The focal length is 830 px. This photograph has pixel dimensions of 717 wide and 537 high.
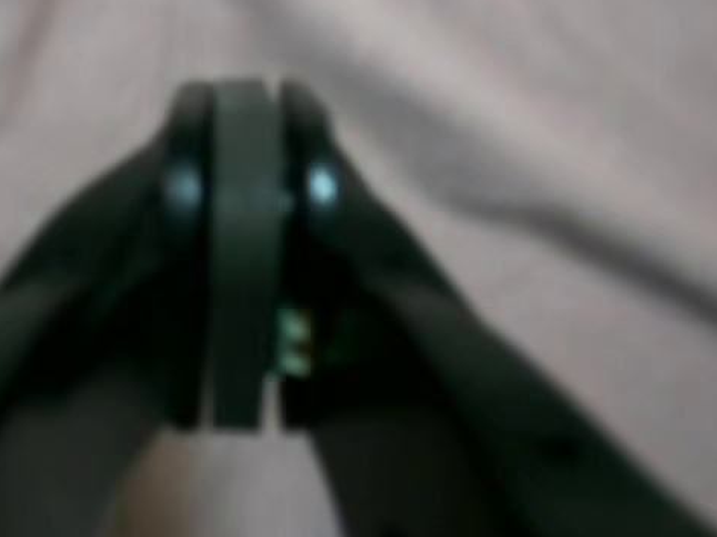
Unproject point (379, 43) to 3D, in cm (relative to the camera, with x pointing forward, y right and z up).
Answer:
(21.3, 0.5, 5.9)

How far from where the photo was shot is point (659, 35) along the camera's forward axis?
0.238 m

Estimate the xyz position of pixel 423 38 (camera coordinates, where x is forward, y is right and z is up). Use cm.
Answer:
(21.7, 1.6, 6.1)

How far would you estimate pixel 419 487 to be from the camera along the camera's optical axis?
0.261ft

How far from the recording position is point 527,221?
0.753 feet

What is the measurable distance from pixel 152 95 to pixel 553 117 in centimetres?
10.7

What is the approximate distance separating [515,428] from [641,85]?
7.47 inches

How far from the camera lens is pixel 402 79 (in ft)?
0.709

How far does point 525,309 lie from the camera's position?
0.232m

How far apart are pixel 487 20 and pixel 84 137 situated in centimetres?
11.0

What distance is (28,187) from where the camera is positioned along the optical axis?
0.191m

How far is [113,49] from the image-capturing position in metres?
0.194

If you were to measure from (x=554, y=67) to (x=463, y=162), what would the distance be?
37mm

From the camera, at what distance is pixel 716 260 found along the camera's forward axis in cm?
24.7

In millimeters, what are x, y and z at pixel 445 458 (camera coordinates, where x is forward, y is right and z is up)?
(73, 7, -16)

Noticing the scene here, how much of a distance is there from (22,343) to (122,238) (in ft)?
0.065

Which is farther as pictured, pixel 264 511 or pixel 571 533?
pixel 264 511

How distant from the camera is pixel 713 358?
0.250 metres

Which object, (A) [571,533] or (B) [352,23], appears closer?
(A) [571,533]

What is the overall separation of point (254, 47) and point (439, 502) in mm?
152
